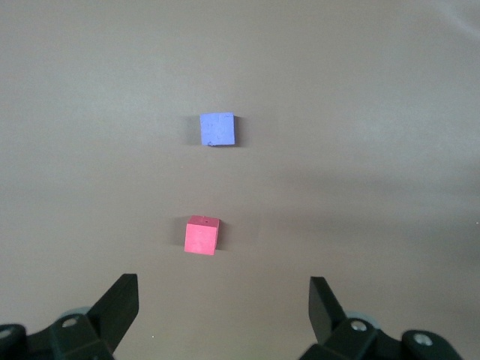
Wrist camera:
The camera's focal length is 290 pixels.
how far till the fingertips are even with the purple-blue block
39.2 centimeters
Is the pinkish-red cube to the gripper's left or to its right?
Left
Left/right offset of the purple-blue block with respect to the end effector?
Left: 3.6 centimeters
